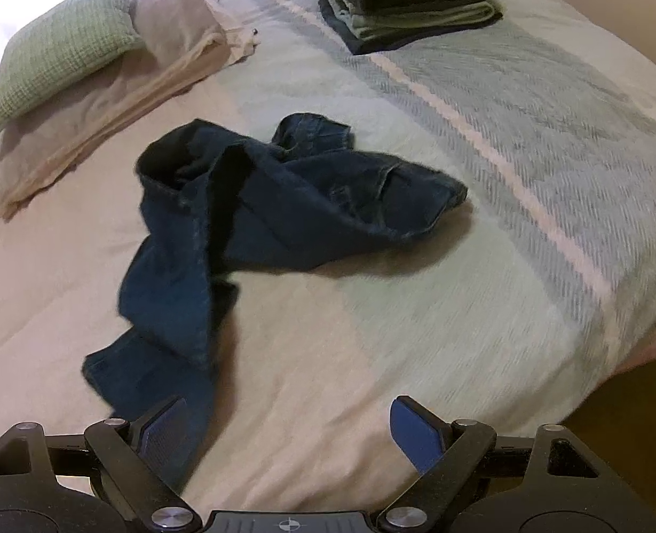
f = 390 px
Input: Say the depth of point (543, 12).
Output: Around 26.5 inches.
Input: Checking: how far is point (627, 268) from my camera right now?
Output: Around 14.8 inches.
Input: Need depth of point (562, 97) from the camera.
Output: Around 21.4 inches.
